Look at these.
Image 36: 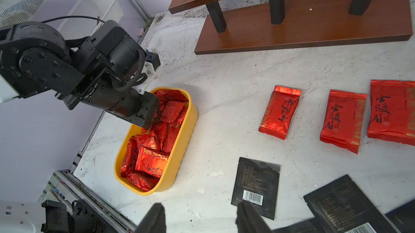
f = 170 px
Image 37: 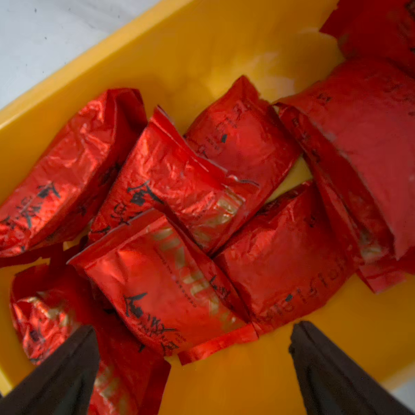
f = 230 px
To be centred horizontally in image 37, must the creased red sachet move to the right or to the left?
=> right
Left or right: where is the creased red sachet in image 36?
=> left
